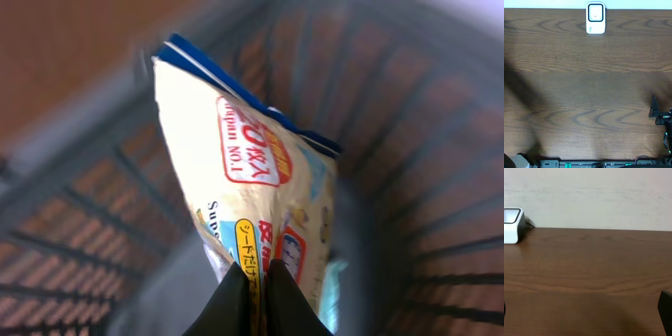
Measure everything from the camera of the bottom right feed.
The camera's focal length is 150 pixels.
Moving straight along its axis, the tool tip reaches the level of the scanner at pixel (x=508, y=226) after 15.1 inches.
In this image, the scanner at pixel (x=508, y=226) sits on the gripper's left.
